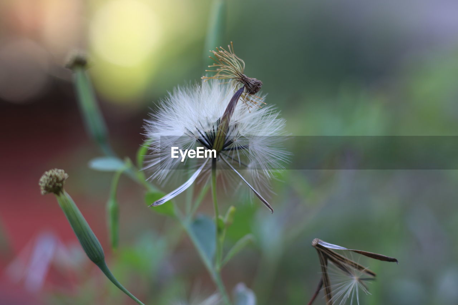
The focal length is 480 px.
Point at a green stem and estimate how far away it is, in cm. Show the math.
Position in the image: (216, 216)
Edge pixels: (212, 159), (219, 270)
Apparent size = sqrt((219 - 212)^2 + (270 - 159)^2) = 111 px
Physical size: about 2.4 cm
Depth = focal length * physical size / apparent size = 480 * 2.4 / 111 = 10.4 cm
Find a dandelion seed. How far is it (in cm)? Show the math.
Position in the image: (215, 133)
Edge pixels: (144, 126), (286, 152)
Apparent size = sqrt((286 - 144)^2 + (152 - 126)^2) = 144 px
Physical size: about 3.1 cm
Depth = focal length * physical size / apparent size = 480 * 3.1 / 144 = 10.3 cm
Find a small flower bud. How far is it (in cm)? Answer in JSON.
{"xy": [52, 181], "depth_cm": 9.0}
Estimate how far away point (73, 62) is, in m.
0.134
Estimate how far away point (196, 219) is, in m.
0.119
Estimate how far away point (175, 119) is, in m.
0.105
